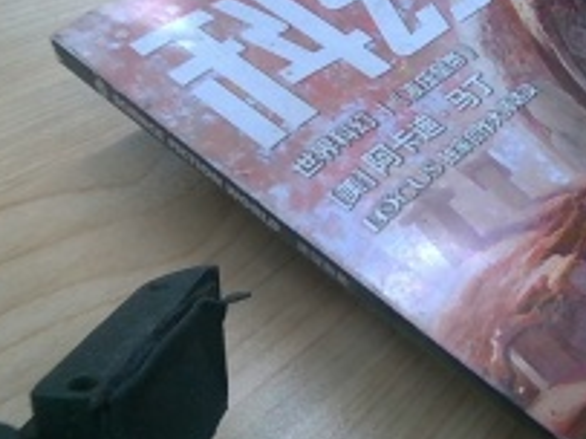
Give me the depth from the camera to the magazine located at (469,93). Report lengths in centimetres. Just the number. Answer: 13.7
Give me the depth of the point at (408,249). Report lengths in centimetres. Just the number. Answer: 11.0
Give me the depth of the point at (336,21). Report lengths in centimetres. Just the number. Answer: 15.0
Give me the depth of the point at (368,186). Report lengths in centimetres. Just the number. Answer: 11.8
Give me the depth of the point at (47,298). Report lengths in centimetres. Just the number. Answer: 13.7
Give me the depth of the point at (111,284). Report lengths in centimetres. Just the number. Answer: 14.0
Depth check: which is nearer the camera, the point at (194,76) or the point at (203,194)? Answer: point at (194,76)
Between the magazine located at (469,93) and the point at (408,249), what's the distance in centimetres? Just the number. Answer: 4.7
